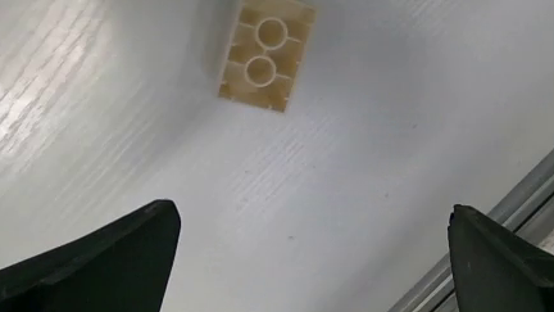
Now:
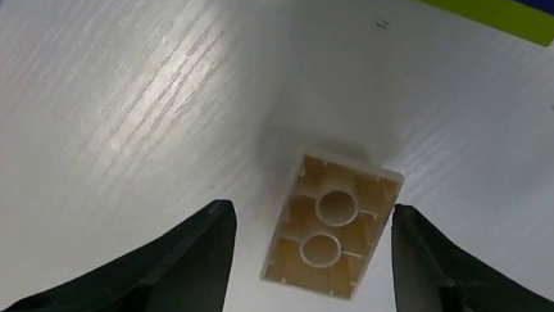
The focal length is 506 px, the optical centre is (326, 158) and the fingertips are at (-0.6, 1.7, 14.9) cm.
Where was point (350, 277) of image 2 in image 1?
[284, 94]
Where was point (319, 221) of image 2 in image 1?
[258, 45]
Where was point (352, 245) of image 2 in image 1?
[284, 69]
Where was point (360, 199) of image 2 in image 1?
[288, 28]
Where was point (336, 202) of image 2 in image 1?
[270, 30]
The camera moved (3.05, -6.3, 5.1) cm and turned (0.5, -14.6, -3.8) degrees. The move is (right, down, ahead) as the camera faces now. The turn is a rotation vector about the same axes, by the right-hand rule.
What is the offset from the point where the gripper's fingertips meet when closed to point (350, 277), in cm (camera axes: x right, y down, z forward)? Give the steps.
Match in image 1: (284, 94)
Lens distortion: small
With the camera's turn undone = (284, 94) rotated by (-0.5, 14.6, 3.8) degrees = (418, 99)
Disparity in y = 99 − 277 = -178 px
Pixels from centre = 99 − 158 = -59 px
Depth = (focal length × move down − pixels from centre × move ahead) / disparity = (506 × (-6.3) − (-59) × 5.1) / (-178) = (-3187.8 − (-300.9)) / (-178) = -2886.9 / (-178) = 16.2 cm
Right of the camera = (x − centre x) × depth / focal length = (350 − 326) × 16.2 / 506 = 0.8 cm
Down from the camera = (y − centre y) × depth / focal length = (277 − 158) × 16.2 / 506 = 3.8 cm
Offset = (right, down, depth) − fingertips = (0.8, 3.8, 16.2) − (-0.6, 1.7, 14.9) = (1.4, 2.1, 1.3) cm
If I closed now, would that point be between the fingertips? no
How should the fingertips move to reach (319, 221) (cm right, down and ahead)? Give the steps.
Match in image 1: (258, 45)
Lens distortion: small
With the camera's turn undone = (258, 45) rotated by (-0.5, 14.6, 3.8) degrees = (395, 50)
Disparity in y = 50 − 221 = -171 px
Pixels from centre = 50 − 158 = -108 px
Depth = (focal length × move down − pixels from centre × move ahead) / disparity = (506 × (-6.3) − (-108) × 5.1) / (-171) = (-3187.8 − (-550.8)) / (-171) = -2637 / (-171) = 15.4 cm
Right of the camera = (x − centre x) × depth / focal length = (319 − 326) × 15.4 / 506 = -0.2 cm
Down from the camera = (y − centre y) × depth / focal length = (221 − 158) × 15.4 / 506 = 1.9 cm
Offset = (right, down, depth) − fingertips = (-0.2, 1.9, 15.4) − (-0.6, 1.7, 14.9) = (0.4, 0.2, 0.5) cm
If I closed now, would that point be between the fingertips? yes
